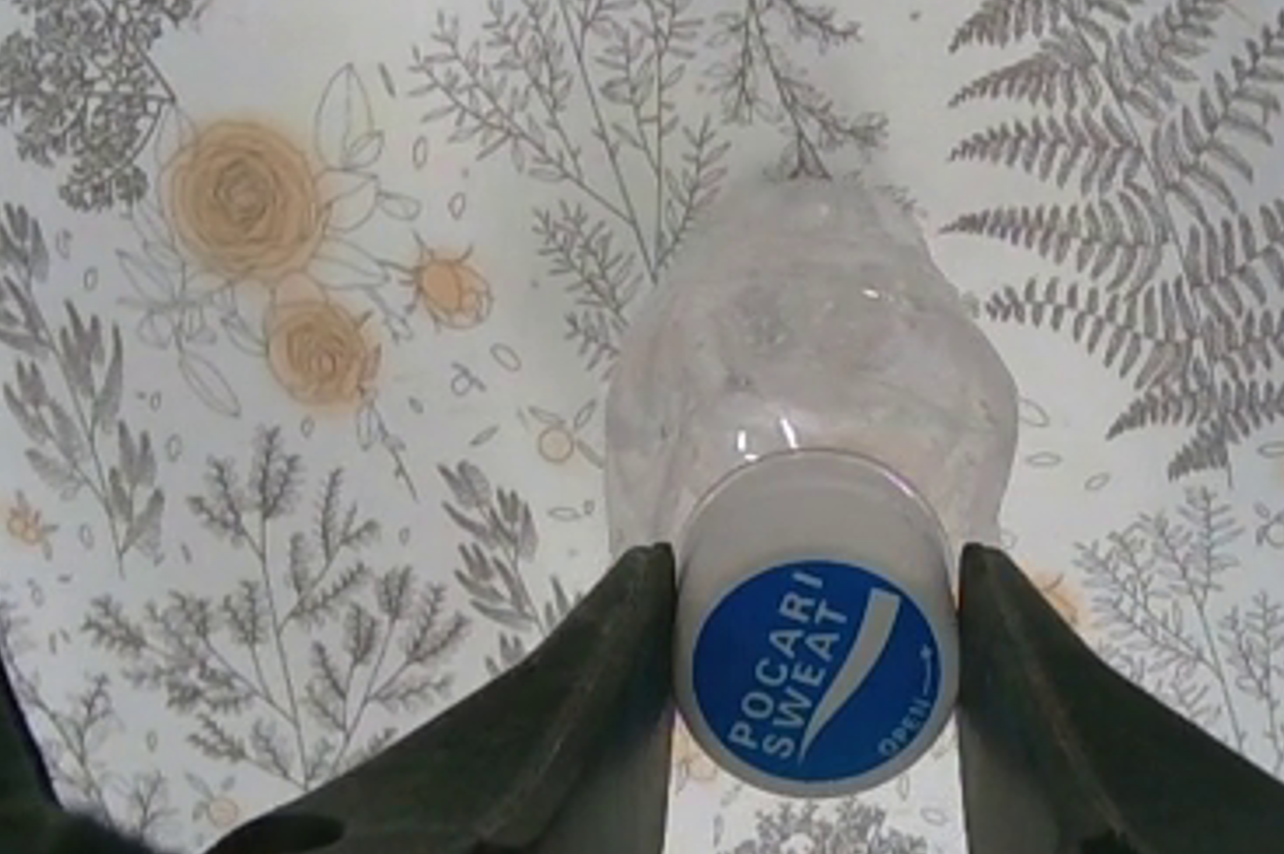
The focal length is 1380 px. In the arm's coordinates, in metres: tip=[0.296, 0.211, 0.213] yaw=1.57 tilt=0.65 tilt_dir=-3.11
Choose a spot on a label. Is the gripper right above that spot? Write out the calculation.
Label: at (813, 663)
Going straight down, the gripper lands at: (821, 577)
Error right in the picture ~ 0.000 m
Error up in the picture ~ -0.003 m
Picture right, in the arm's axes = (cos(yaw), sin(yaw)) = (cos(1.57), sin(1.57)) = (0.001, 1.000)
Picture up, in the arm's axes = (-sin(yaw), cos(yaw)) = (-1.000, 0.001)
Move = error right * picture right + error up * picture up = 0.000 * (0.001, 1.000) + (-0.003) * (-1.000, 0.001) = (0.003, 0.000) m
New position = tip + move = (0.296, 0.211) + (0.003, 0.000) = (0.299, 0.211) m
Distance to move = sqrt(0.003**2 + 0.000**2) = 0.003 m
Lined up (within 0.02 m)? 0.003 < 0.02, so yes
